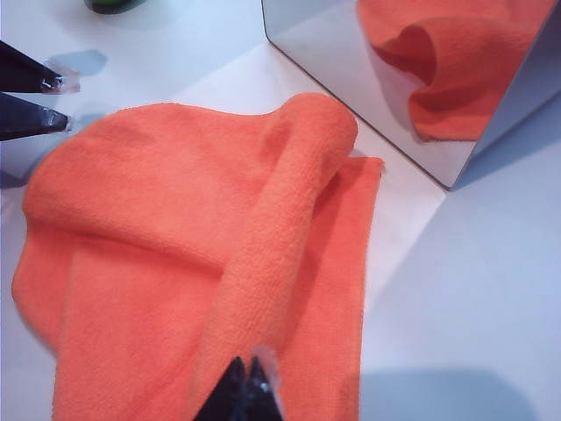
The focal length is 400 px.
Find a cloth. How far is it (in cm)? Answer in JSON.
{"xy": [197, 236], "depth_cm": 23.8}
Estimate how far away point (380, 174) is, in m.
0.26
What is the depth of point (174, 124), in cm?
28.8
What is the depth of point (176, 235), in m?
0.24
